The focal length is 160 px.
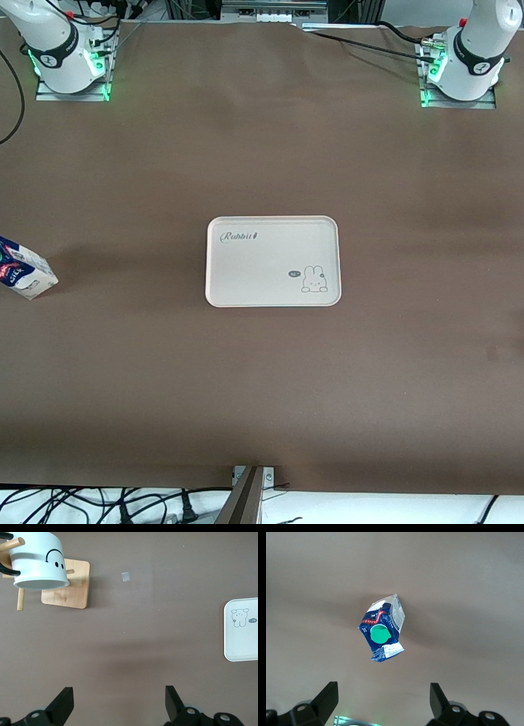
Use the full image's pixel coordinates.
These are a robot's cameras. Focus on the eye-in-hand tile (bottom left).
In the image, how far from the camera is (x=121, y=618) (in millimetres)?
557

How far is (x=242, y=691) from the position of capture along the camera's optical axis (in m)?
0.577

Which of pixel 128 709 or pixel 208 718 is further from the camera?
pixel 128 709

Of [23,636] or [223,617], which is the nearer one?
[223,617]

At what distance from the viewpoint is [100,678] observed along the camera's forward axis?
59.1 cm

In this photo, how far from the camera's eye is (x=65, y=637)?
0.575 meters

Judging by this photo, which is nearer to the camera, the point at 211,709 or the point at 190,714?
the point at 190,714

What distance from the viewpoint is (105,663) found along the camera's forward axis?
58.2cm

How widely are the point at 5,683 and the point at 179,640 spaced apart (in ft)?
2.267

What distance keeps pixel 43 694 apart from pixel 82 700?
155 mm

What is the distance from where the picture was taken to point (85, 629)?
568 millimetres

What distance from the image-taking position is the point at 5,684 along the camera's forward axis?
1.998 feet

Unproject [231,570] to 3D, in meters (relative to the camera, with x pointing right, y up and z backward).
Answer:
(0.340, 0.201, -0.522)

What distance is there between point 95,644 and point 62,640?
125 mm

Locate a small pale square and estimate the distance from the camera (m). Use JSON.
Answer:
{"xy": [126, 576], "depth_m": 0.538}

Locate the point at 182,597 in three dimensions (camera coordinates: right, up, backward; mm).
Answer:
(179, 116, -540)

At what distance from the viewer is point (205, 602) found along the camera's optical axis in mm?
539

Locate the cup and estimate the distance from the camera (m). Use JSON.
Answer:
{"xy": [38, 562], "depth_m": 0.264}

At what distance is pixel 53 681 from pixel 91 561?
469 mm
